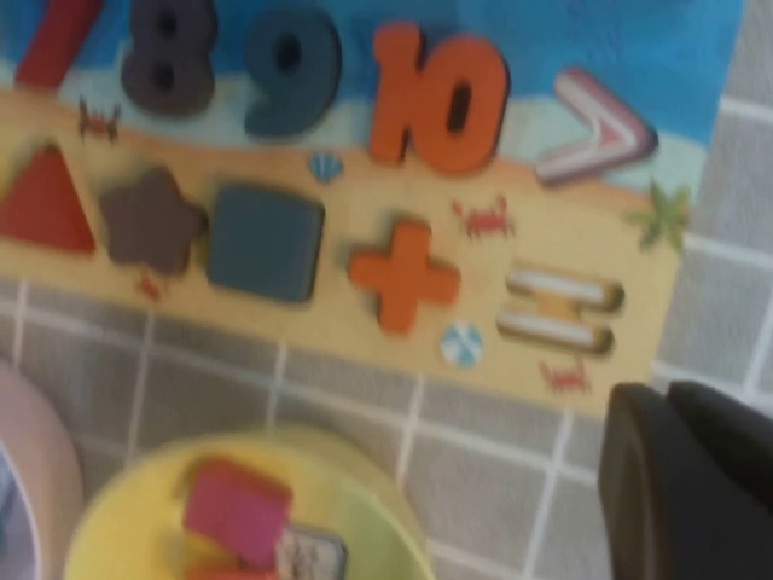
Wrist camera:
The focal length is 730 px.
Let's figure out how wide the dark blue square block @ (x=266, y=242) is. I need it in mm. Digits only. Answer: 35
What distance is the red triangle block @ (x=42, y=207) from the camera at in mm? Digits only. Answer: 252
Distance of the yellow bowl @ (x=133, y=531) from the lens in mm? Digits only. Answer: 242
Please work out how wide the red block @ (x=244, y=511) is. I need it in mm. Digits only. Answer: 34
